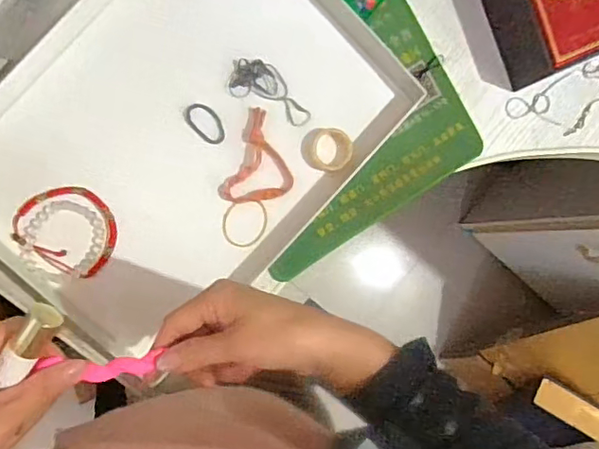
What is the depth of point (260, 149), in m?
0.476
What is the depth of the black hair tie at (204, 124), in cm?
47.4
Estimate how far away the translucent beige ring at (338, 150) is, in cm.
48.6
